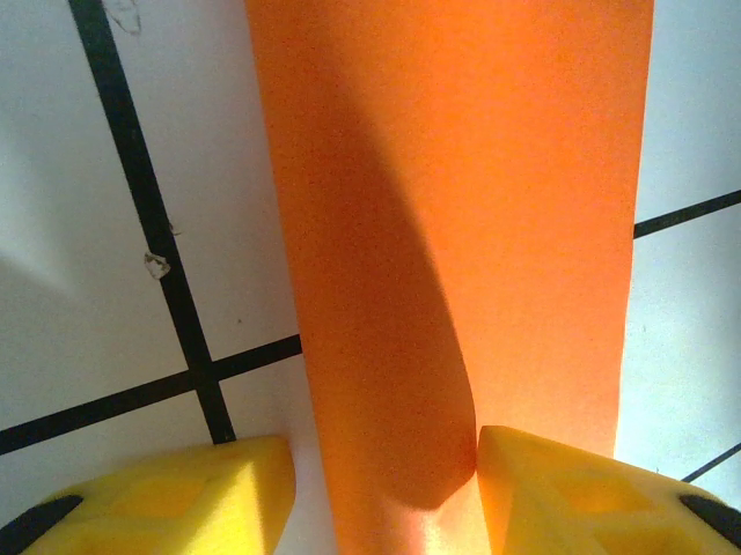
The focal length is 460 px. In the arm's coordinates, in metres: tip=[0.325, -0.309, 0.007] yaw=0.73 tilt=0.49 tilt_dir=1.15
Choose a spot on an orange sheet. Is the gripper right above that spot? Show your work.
Orange sheet: pixel (456, 139)
Spot straight below the gripper: (375, 446)
Gap right in the picture ≈ 0.014 m
Gap up in the picture ≈ 0.060 m
Picture right, in the arm's axes = (cos(yaw), sin(yaw)) = (cos(0.73), sin(0.73)) = (0.745, 0.667)
Picture up, in the arm's axes = (-sin(yaw), cos(yaw)) = (-0.667, 0.745)
Move = gap right · picture right + gap up · picture up = 0.014 · (0.745, 0.667) + 0.060 · (-0.667, 0.745) = (-0.030, 0.054) m
Goal = tip + move = (0.325, -0.309) + (-0.030, 0.054) = (0.295, -0.255) m
Distance to move = √((-0.030)² + 0.054²) = 0.062 m
Lined up (within 0.02 m)? 0.062 ≥ 0.02, so no
